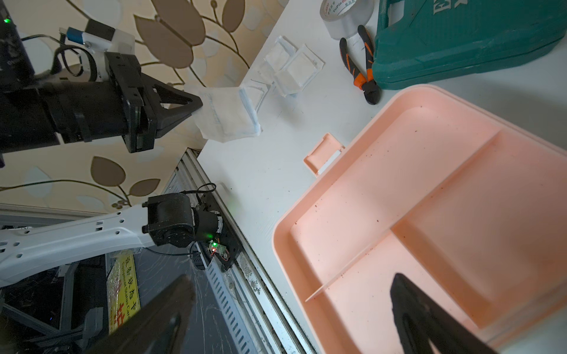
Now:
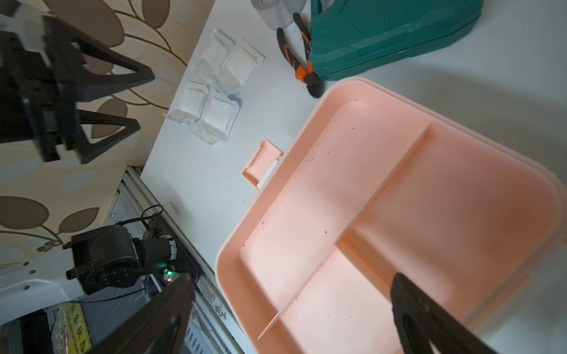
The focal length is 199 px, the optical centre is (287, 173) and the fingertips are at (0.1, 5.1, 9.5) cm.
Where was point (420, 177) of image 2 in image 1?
[481, 182]
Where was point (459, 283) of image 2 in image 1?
[511, 285]
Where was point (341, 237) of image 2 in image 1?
[393, 227]
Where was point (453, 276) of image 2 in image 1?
[506, 277]
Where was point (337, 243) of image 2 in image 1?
[390, 230]
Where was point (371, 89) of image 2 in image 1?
[441, 96]
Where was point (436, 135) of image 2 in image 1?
[503, 144]
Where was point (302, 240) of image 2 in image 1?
[353, 225]
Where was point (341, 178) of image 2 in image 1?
[398, 174]
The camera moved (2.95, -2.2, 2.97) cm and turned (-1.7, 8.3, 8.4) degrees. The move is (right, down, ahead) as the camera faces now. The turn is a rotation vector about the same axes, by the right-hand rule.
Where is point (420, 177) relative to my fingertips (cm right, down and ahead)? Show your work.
Same point in image 1: (481, 182)
Lens distortion: small
With the camera's turn undone = (481, 182) rotated by (1.7, -8.3, -8.4) degrees = (431, 152)
Shift in y = 152 - 177 = -25 px
Pixels from centre = 152 - 173 = -21 px
Depth = (focal length * move down - pixels from centre * move ahead) / shift = (199 * (-2.2) - (-21) * 2.97) / (-25) = (-437.8 - (-62.37)) / (-25) = -375.43 / (-25) = 15.0 cm
Right of the camera = (x - centre x) * depth / focal length = (420 - 287) * 15.0 / 199 = 10.0 cm
Down from the camera = (y - centre y) * depth / focal length = (177 - 173) * 15.0 / 199 = 0.3 cm
From the fingertips = (right, down, depth) - fingertips = (10.0, 0.3, 15.0) - (0.1, 5.1, 9.5) = (9.9, -4.8, 5.5) cm
If I closed now, would that point be between the fingertips? no
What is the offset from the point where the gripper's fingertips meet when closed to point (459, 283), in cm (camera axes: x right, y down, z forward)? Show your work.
Same point in image 1: (511, 285)
Lens distortion: small
With the camera's turn undone = (511, 285) rotated by (1.7, -8.3, -8.4) degrees = (463, 236)
Shift in y = 236 - 283 = -47 px
Pixels from centre = 236 - 173 = 63 px
Depth = (focal length * move down - pixels from centre * move ahead) / shift = (199 * (-2.2) - 63 * 2.97) / (-47) = (-437.8 - 187.11) / (-47) = -624.91 / (-47) = 13.3 cm
Right of the camera: about 11.5 cm
Down from the camera: about 6.9 cm
From the fingertips = (right, down, depth) - fingertips = (11.5, 6.9, 13.3) - (0.1, 5.1, 9.5) = (11.4, 1.8, 3.8) cm
If I closed now, would that point be between the fingertips? no
